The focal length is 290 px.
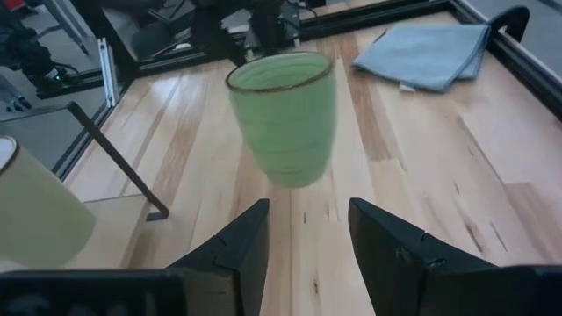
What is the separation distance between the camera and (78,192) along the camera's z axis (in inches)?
17.88

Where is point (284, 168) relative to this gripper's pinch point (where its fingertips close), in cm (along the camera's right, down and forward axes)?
(-0.8, -1.0, 16.0)

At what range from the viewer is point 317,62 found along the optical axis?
0.818 ft

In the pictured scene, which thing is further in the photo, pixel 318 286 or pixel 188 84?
pixel 188 84

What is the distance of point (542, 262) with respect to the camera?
9.51 inches

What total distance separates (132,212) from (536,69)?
0.55 m

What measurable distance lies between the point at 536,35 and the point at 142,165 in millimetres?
2374

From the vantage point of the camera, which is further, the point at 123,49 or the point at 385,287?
the point at 123,49

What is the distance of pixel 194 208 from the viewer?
0.38m

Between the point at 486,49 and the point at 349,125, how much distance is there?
269mm

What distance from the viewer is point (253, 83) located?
265 millimetres

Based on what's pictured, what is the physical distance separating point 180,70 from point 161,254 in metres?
0.48

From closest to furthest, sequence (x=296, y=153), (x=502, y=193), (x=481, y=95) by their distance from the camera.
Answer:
(x=296, y=153)
(x=502, y=193)
(x=481, y=95)

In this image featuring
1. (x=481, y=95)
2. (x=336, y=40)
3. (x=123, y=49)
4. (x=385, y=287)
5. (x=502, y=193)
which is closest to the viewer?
(x=385, y=287)

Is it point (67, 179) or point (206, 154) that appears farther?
point (67, 179)

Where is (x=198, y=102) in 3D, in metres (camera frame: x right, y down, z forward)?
(-0.162, -0.112, 0.559)

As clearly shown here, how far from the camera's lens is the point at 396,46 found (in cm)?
48.9

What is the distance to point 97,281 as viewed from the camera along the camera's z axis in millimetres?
36

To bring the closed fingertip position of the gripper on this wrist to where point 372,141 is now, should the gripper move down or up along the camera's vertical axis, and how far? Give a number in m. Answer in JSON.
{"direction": "up", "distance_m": 0.042}

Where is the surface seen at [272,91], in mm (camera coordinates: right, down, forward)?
(-7, -51, 216)

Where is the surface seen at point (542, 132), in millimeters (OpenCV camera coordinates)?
(302, -31, 328)

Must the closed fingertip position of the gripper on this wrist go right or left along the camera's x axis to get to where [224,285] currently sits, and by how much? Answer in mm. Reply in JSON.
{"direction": "left", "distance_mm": 21}

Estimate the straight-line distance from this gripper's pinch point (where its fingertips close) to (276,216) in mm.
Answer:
233

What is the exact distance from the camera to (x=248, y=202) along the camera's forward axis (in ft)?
1.18

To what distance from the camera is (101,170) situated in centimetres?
48.1

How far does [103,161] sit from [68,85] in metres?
0.36

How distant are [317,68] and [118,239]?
271 millimetres
